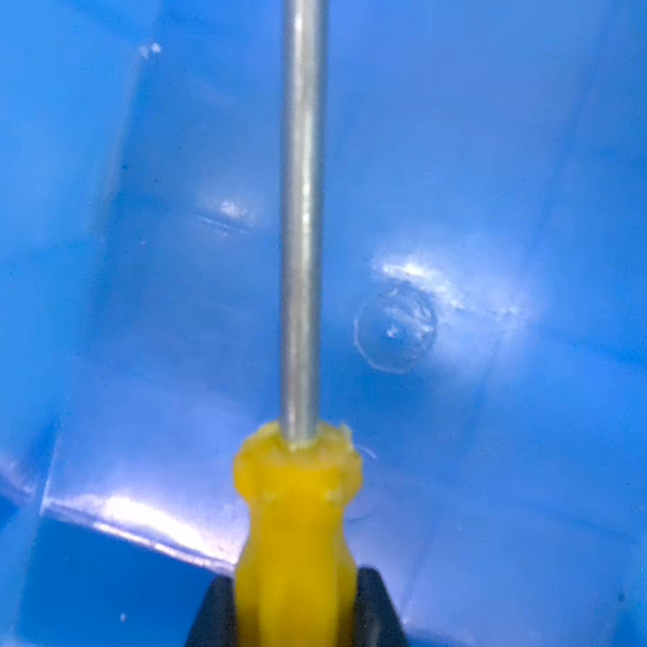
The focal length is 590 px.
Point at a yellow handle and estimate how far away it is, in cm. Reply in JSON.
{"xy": [296, 572], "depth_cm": 7.8}
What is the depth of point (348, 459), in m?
0.083
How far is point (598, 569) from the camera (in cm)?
12.7
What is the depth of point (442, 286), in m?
0.117
